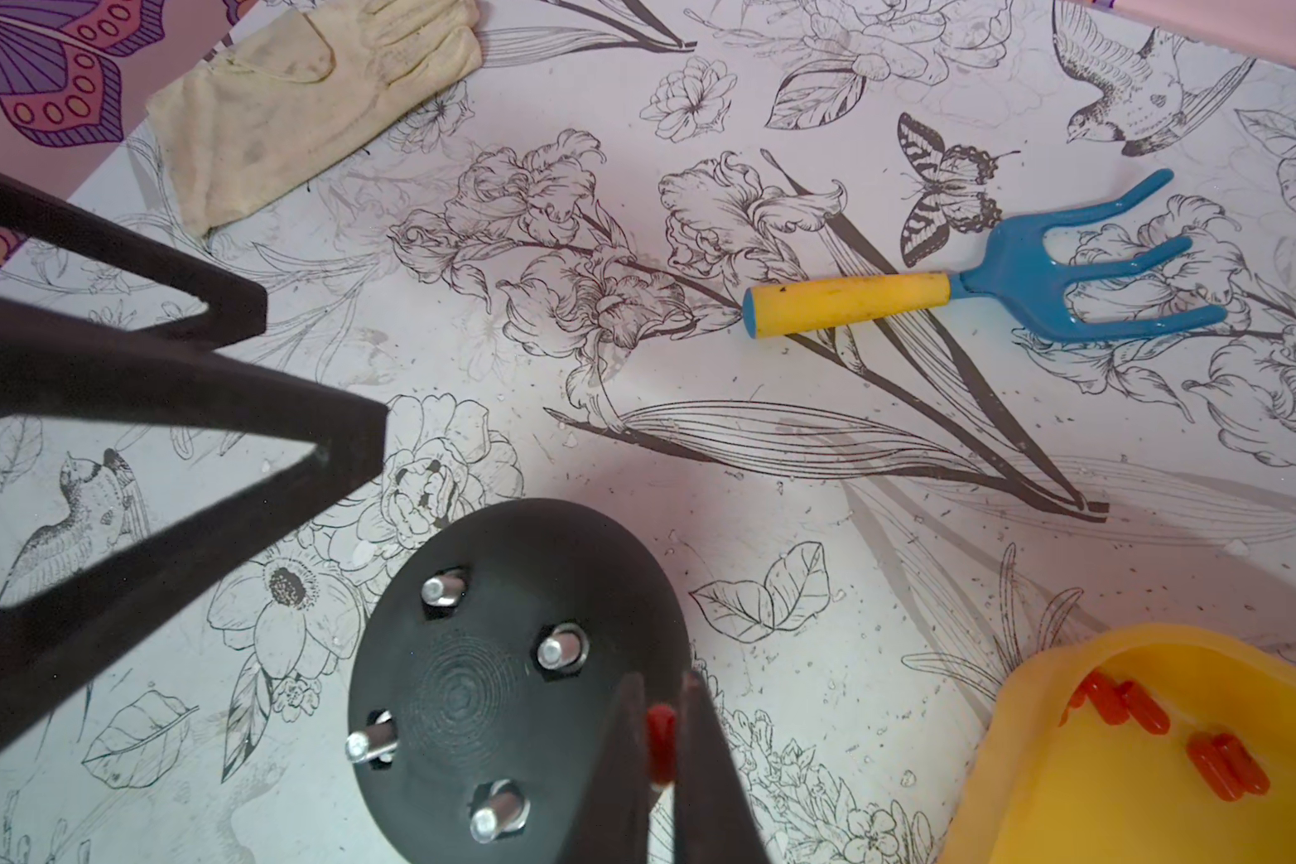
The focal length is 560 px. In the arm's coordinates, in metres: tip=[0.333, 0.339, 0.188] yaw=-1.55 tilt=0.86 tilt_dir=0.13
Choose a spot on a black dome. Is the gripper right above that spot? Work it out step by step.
Black dome: pixel (464, 695)
Where the gripper would land: (661, 709)
Gap right in the image: about -0.061 m
Gap up in the image: about -0.004 m
Image right, in the arm's axes = (cos(yaw), sin(yaw)) = (cos(-1.55), sin(-1.55)) = (0.021, -1.000)
Image up, in the arm's axes = (-sin(yaw), cos(yaw)) = (1.000, 0.021)
Move = gap right * image right + gap up * image up = -0.061 * (0.021, -1.000) + (-0.004) * (1.000, 0.021) = (-0.005, 0.061) m
Target = tip + move = (0.333, 0.339) + (-0.005, 0.061) = (0.328, 0.400) m
Length of the move = sqrt((-0.005)^2 + 0.061^2) = 0.061 m
Lined up (within 0.02 m)? 0.061 >= 0.02, so no
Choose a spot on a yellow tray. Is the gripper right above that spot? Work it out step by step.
Yellow tray: pixel (1085, 649)
Where the gripper would land: (661, 709)
Gap right in the image: about 0.128 m
Gap up in the image: about 0.007 m
Image right, in the arm's axes = (cos(yaw), sin(yaw)) = (cos(-1.55), sin(-1.55)) = (0.021, -1.000)
Image up, in the arm's axes = (-sin(yaw), cos(yaw)) = (1.000, 0.021)
Move = gap right * image right + gap up * image up = 0.128 * (0.021, -1.000) + 0.007 * (1.000, 0.021) = (0.010, -0.128) m
Target = tip + move = (0.333, 0.339) + (0.010, -0.128) = (0.343, 0.211) m
Length of the move = sqrt(0.010^2 + (-0.128)^2) = 0.128 m
Lined up (within 0.02 m)? 0.128 >= 0.02, so no
